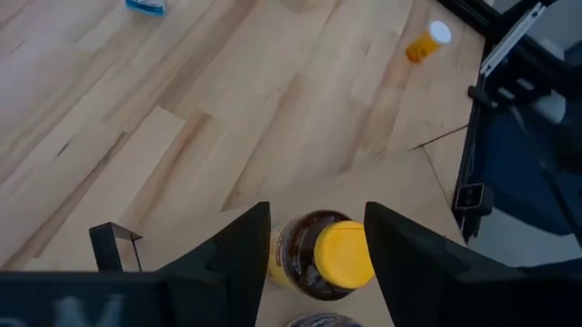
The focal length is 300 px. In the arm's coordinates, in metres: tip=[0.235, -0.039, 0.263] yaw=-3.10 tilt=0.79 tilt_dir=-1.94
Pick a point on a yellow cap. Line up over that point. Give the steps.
Yellow cap: at (342, 255)
Going straight down, the gripper lands at: (216, 258)
Gap right in the picture ~ 0.062 m
Gap up in the picture ~ -0.007 m
Picture right, in the arm's axes = (cos(yaw), sin(yaw)) = (cos(-3.10), sin(-3.10)) = (-0.999, -0.042)
Picture up, in the arm's axes = (-sin(yaw), cos(yaw)) = (0.042, -0.999)
Move = gap right * picture right + gap up * picture up = 0.062 * (-0.999, -0.042) + (-0.007) * (0.042, -0.999) = (-0.062, 0.004) m
Goal = tip + move = (0.235, -0.039) + (-0.062, 0.004) = (0.173, -0.035) m
Distance to move = sqrt((-0.062)**2 + 0.004**2) = 0.062 m
Lined up already (within 0.02 m)? 0.062 >= 0.02, so no
